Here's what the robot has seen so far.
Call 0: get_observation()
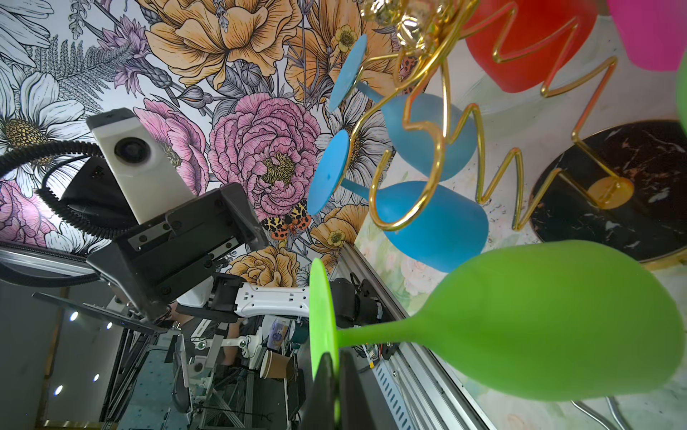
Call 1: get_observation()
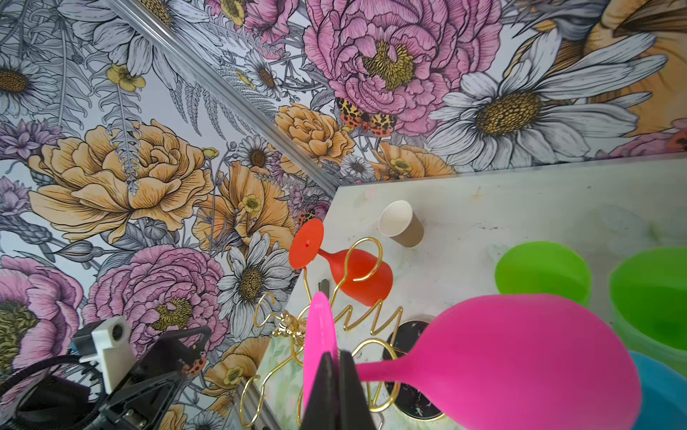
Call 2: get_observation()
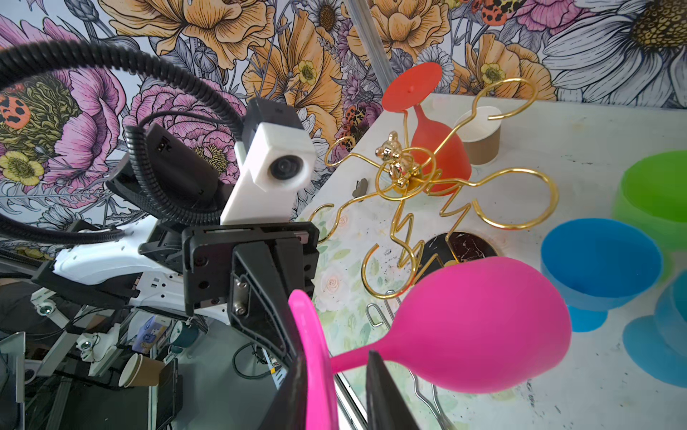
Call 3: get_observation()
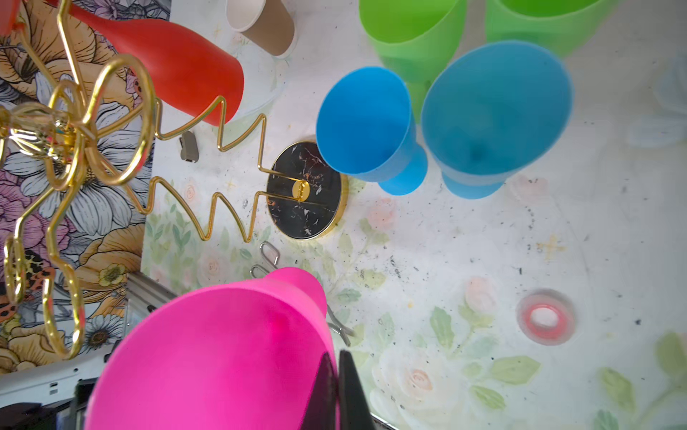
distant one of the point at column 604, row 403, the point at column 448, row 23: The point at column 604, row 403
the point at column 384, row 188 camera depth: 356 millimeters
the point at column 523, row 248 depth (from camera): 282 millimeters
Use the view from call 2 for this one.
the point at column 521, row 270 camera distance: 156 millimeters
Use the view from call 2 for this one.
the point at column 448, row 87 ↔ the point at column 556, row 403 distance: 734 millimeters
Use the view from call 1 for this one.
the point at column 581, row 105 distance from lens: 365 millimeters
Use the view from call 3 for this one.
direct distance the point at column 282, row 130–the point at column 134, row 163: 383 millimeters
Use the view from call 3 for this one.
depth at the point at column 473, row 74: 178 millimeters
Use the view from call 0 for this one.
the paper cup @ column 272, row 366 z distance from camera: 867 millimeters
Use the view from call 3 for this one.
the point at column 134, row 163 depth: 93 millimeters
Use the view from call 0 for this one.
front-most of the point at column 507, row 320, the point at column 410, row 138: The point at column 507, row 320
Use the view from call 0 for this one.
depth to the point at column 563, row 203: 294 millimeters
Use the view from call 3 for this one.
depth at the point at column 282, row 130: 447 millimeters
